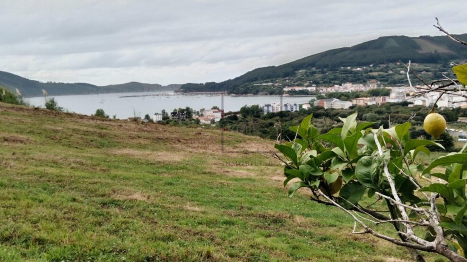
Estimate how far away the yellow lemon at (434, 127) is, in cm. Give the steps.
Endpoints: (426, 115), (443, 132)
Actual span ≈ 6.0 cm
Apparent span = √((443 − 426)² + (132 − 115)²) = 24 px
Focal length ≈ 350 px
Depth = focal length × actual span / apparent span = 350 × 6.0 / 24 = 87.5 cm
